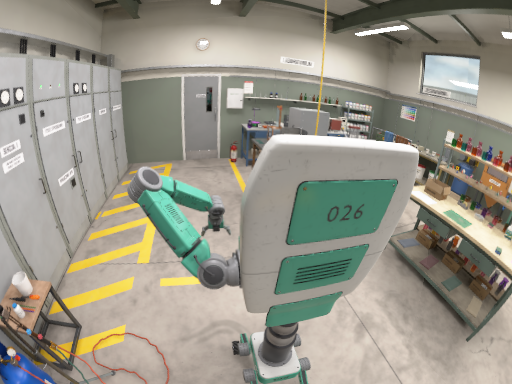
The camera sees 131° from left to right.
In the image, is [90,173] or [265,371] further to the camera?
[90,173]

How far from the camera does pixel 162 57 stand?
13.249 ft

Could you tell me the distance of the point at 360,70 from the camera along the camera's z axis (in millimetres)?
5234

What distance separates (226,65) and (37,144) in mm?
3997

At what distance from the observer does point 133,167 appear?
467.0 cm

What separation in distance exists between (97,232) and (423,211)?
3.939 meters

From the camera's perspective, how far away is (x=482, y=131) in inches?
115.14

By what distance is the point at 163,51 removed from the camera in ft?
13.061

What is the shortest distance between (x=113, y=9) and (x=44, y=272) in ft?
17.547

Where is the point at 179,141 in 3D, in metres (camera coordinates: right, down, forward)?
(-1.809, -1.194, 5.002)

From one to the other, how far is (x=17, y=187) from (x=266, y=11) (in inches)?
220.63

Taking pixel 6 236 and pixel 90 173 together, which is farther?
pixel 90 173

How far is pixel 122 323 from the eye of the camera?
4.663 ft

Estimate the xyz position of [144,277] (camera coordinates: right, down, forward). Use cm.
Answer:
(-111.4, 85.4, 193.8)

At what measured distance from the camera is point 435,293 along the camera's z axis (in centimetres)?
174.8

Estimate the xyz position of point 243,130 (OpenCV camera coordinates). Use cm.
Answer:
(-29.7, -146.4, 519.4)

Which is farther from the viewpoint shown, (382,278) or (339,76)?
(339,76)

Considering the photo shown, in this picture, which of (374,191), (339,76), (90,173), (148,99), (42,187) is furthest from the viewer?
(339,76)

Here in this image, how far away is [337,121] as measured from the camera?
205.85 inches

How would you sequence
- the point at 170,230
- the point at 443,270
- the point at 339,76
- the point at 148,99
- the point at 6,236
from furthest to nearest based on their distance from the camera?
the point at 339,76
the point at 148,99
the point at 443,270
the point at 6,236
the point at 170,230

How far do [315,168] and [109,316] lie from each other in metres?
2.073

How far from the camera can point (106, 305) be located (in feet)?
5.049

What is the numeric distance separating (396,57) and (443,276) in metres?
6.274
